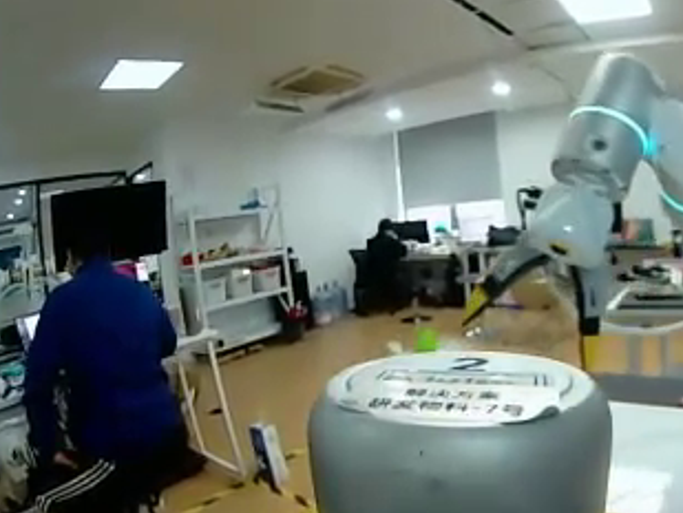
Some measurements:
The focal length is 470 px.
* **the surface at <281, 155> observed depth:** 5.5 metres
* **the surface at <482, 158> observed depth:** 5.5 metres
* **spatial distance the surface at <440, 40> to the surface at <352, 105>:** 1.6 metres
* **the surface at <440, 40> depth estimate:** 3.6 metres
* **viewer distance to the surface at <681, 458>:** 0.4 metres
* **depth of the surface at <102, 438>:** 1.3 metres
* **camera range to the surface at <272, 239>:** 5.4 metres
